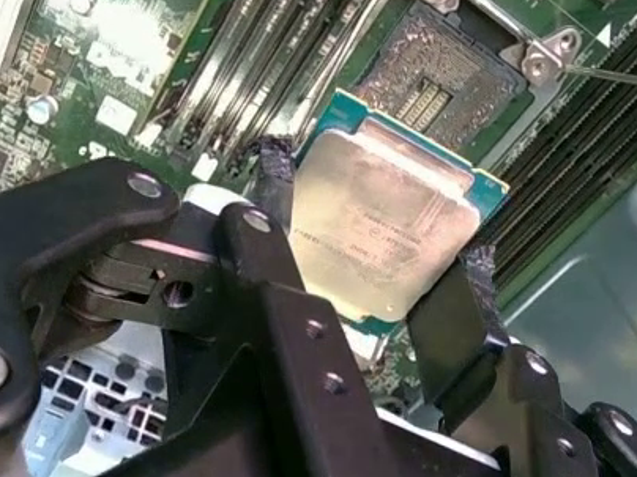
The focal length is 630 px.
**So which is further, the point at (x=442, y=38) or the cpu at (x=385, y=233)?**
The point at (x=442, y=38).

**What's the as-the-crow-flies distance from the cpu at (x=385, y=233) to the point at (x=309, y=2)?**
11.0 centimeters.

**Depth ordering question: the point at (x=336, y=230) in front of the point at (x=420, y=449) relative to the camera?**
No.

